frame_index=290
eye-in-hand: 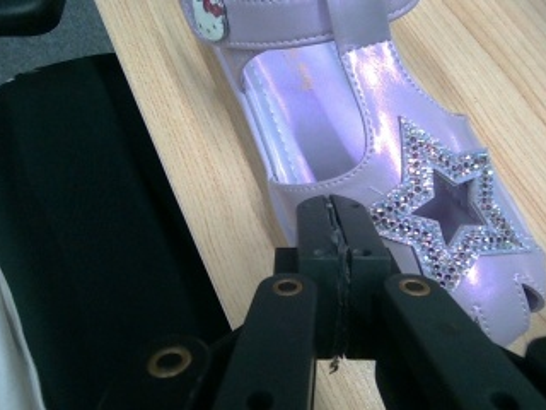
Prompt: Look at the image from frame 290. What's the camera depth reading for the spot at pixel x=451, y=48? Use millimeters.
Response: 168 millimetres

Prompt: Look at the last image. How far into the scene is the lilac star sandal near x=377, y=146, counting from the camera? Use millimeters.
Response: 101 millimetres

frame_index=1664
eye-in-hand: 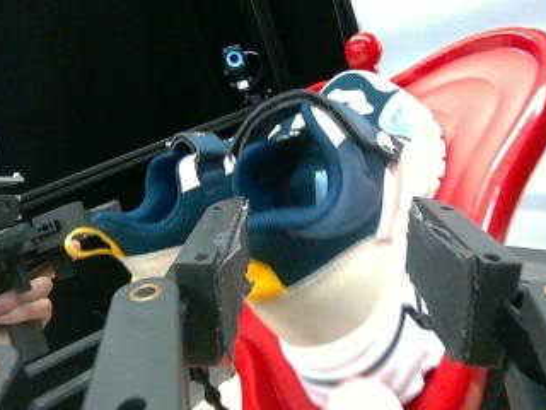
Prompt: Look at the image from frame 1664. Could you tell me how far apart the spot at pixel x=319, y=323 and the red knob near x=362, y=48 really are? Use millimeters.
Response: 238 millimetres

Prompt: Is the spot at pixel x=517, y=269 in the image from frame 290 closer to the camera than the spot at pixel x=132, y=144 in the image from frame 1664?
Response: yes

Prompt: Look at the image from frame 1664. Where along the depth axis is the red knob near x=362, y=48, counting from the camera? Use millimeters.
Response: 299 millimetres

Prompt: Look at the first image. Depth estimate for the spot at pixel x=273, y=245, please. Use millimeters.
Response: 144 millimetres

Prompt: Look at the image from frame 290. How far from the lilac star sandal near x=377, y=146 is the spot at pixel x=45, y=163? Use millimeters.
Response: 210 millimetres

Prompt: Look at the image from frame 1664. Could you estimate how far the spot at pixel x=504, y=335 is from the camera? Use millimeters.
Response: 65 millimetres

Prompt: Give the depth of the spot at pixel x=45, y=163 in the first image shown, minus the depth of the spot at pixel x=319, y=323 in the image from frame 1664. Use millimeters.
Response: 84 millimetres

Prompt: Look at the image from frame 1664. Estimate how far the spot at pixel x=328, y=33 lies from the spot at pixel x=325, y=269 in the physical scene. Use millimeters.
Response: 1446 millimetres

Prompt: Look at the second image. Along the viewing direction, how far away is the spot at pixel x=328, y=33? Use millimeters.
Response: 1401 millimetres

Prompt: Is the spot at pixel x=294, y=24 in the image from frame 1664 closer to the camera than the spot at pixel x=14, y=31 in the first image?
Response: no

